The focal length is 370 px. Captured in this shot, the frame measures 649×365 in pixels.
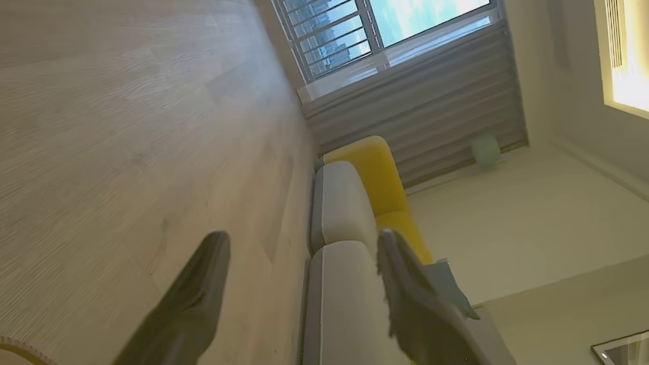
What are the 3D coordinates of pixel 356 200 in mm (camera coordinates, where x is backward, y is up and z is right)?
(-2368, -111, 198)

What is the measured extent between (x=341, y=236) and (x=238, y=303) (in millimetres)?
1021

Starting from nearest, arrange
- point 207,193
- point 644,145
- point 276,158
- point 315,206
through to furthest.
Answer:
1. point 207,193
2. point 276,158
3. point 315,206
4. point 644,145

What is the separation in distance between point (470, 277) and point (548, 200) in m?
1.107

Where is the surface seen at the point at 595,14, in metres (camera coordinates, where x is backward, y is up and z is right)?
(-2.828, 1.260, 2.029)

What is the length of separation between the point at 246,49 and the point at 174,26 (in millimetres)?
1031

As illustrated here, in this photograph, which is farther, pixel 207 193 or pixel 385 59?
pixel 385 59

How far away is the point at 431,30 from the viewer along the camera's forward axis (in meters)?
3.804

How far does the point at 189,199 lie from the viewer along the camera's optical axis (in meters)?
1.064

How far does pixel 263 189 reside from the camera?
1.736 m

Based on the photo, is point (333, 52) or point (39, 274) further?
point (333, 52)

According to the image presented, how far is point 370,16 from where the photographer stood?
370.7 centimetres

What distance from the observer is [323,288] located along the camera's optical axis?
65.70 inches

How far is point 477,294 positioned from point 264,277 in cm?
178.3

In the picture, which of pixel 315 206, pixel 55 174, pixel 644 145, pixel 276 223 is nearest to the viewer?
pixel 55 174

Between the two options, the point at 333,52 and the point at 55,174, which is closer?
the point at 55,174

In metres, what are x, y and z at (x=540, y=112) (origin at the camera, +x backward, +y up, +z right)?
(-3.841, 0.711, 2.181)

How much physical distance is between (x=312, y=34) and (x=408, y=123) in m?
1.324

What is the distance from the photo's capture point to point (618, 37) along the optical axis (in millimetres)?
2666

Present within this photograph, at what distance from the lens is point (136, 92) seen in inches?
39.63

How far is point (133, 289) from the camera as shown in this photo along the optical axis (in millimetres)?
730

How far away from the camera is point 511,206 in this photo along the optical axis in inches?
129.57

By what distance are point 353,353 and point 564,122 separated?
3.605 m
